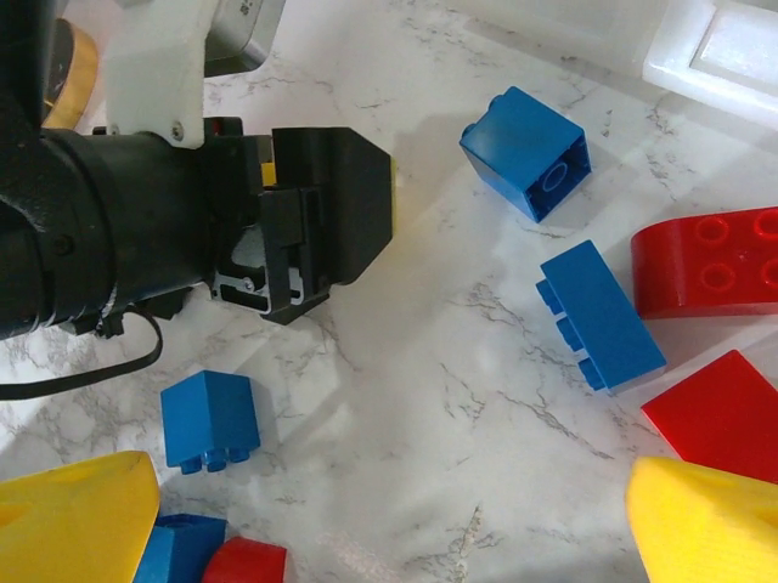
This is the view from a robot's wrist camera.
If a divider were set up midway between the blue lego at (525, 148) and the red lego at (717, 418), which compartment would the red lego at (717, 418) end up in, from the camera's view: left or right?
Right
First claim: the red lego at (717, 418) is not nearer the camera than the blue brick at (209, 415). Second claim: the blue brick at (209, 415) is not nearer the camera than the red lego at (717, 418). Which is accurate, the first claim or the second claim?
The second claim
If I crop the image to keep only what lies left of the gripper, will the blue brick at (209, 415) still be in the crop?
Yes
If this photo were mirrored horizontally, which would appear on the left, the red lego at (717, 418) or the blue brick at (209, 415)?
The red lego
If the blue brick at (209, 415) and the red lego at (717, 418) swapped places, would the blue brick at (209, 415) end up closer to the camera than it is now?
Yes
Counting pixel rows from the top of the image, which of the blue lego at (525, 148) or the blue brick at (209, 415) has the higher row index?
The blue brick
